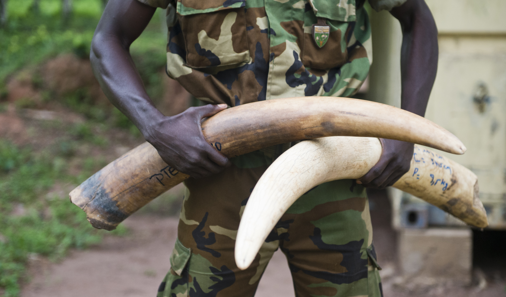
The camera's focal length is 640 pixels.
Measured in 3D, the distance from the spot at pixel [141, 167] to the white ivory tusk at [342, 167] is 0.46 meters.
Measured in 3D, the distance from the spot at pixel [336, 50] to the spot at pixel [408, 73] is 0.21 meters.
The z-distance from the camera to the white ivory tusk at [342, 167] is 1.42 meters.
